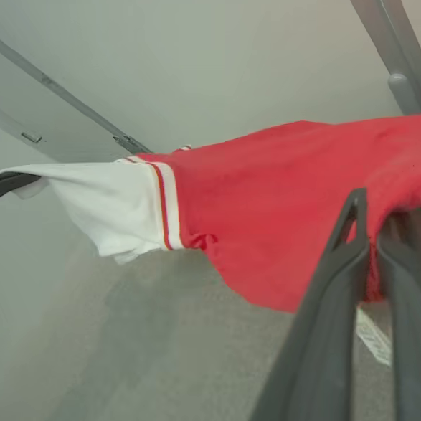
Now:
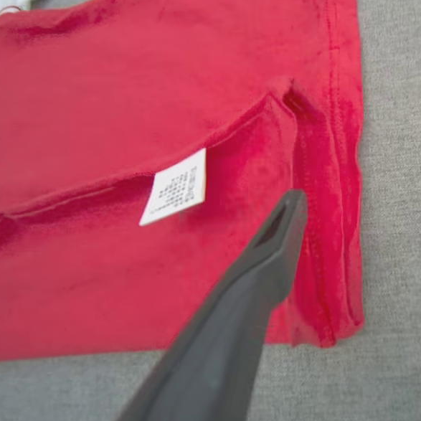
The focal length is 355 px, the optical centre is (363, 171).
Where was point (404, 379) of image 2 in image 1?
out of view
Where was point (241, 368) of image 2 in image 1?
on the gripper
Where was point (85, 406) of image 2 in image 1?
out of view
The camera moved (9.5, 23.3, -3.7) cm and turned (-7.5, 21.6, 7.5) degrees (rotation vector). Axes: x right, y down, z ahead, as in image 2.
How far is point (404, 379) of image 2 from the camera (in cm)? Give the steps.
Same point in image 1: out of view, so can't triangulate
Estimated depth: about 13.3 cm
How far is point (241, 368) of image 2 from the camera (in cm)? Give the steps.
Same point in image 1: it moves with the camera, so can't triangulate
Estimated depth: about 6.6 cm
